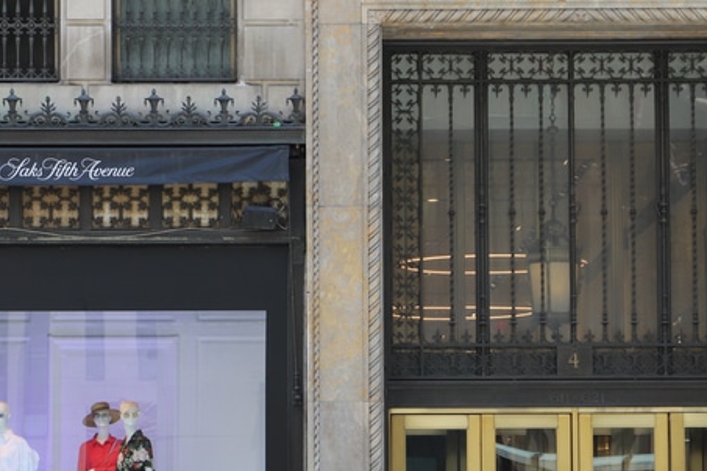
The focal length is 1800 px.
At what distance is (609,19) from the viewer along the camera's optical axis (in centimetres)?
1647

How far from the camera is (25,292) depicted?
16.5 meters

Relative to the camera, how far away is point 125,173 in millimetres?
16098

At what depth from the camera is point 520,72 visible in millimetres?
17055

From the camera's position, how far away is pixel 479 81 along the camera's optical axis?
17.0 m

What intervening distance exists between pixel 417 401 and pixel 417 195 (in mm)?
1936

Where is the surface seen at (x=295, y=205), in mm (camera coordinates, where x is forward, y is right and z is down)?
(16458, -528, -277)

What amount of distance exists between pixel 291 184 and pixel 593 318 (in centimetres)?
310

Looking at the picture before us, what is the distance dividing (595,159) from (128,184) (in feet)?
14.4

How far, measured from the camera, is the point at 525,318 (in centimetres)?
1681

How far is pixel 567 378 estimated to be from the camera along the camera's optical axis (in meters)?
16.7

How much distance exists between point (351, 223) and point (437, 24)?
6.59ft

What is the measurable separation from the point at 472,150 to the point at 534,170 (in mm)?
617

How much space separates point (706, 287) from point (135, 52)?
5.78 metres

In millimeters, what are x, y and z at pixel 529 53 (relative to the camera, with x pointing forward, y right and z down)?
(17063, 1664, -1713)

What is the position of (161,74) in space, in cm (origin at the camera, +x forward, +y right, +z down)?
(1675, -178, -150)

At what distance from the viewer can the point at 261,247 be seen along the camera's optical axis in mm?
16565

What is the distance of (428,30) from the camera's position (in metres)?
16.7
